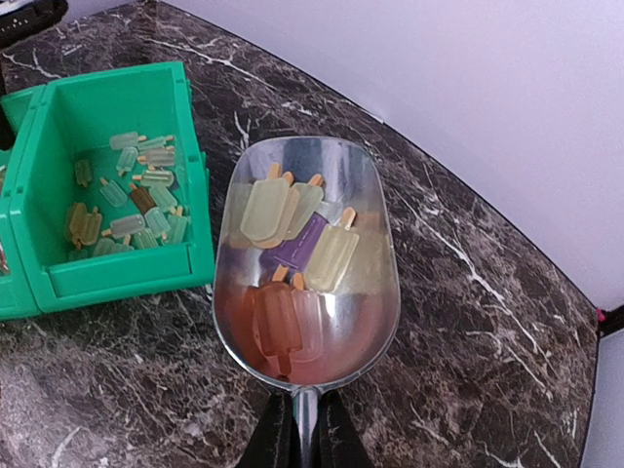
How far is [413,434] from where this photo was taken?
25.0cm

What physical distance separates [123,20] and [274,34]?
0.30m

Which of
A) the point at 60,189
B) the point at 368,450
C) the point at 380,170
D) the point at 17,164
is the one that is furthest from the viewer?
the point at 380,170

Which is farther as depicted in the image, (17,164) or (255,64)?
(255,64)

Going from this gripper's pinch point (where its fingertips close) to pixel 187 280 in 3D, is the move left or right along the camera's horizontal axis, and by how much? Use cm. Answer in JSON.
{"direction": "left", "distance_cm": 7.2}

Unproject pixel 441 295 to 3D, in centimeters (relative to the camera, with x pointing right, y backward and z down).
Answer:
(15.0, -33.9, 6.7)

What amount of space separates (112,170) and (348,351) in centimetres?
26.0

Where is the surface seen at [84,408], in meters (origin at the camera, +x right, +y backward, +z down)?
(-0.166, -0.193, 0.132)

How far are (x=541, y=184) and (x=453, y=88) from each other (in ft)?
0.65

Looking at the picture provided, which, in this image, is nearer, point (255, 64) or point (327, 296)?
point (327, 296)

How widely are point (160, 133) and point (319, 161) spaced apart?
216 mm

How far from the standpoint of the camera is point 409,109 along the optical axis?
479mm

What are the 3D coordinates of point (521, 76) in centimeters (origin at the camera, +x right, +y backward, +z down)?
(29.0, -34.4, -21.0)

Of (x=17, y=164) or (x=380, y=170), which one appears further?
(x=380, y=170)

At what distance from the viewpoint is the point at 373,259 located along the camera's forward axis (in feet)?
0.35

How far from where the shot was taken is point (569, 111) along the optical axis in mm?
326

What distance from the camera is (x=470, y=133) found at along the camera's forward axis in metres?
0.44

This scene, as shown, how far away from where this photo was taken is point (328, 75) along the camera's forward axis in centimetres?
52.1

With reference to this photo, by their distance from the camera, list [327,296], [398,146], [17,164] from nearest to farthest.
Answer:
[327,296] → [17,164] → [398,146]

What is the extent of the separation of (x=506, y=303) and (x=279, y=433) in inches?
15.49

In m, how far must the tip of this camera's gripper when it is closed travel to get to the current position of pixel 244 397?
0.17

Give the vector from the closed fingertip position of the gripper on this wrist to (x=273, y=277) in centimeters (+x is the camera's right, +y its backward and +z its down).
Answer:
(-1.0, -1.3, -3.8)

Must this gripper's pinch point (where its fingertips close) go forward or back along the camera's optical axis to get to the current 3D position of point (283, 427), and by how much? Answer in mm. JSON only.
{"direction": "back", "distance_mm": 23}

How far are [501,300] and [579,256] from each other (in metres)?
0.23

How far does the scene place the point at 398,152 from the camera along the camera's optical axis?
45.3 cm

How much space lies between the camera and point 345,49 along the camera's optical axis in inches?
18.65

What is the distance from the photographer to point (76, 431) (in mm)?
181
